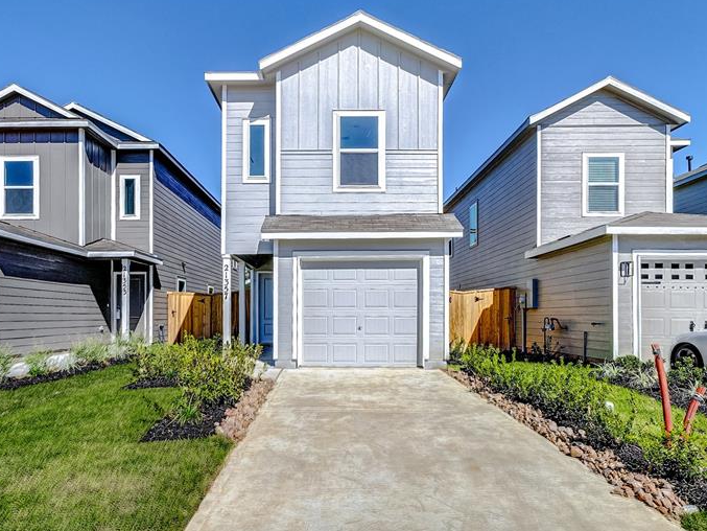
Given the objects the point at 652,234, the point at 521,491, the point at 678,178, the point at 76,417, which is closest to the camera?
the point at 521,491

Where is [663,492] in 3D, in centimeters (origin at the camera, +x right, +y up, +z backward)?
(256, -189, -405)

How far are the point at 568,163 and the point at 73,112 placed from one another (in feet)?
52.3

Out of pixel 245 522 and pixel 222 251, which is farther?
pixel 222 251

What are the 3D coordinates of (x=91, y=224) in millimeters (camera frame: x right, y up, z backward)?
(-8028, 1261, -13724)

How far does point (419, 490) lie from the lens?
162 inches

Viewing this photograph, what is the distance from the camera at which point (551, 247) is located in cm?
1260

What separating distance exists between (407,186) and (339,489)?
8516 millimetres

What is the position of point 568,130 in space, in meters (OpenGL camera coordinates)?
(6.02, 3.82, -13.77)

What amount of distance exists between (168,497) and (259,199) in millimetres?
8718

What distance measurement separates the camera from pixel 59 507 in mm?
3520

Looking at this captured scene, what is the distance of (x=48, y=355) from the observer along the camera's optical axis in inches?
367

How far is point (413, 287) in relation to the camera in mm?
10553

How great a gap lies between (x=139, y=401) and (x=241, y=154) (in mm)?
6929

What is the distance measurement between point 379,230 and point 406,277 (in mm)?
1251

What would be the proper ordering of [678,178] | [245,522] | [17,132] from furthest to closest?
1. [678,178]
2. [17,132]
3. [245,522]

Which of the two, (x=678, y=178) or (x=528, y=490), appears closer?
(x=528, y=490)

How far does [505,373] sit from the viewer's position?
8148 millimetres

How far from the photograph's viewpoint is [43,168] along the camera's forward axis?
1314 centimetres

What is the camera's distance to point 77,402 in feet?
22.5

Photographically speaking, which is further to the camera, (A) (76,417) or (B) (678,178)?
(B) (678,178)

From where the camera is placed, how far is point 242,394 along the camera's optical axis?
7102 millimetres

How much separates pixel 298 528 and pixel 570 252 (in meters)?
10.8
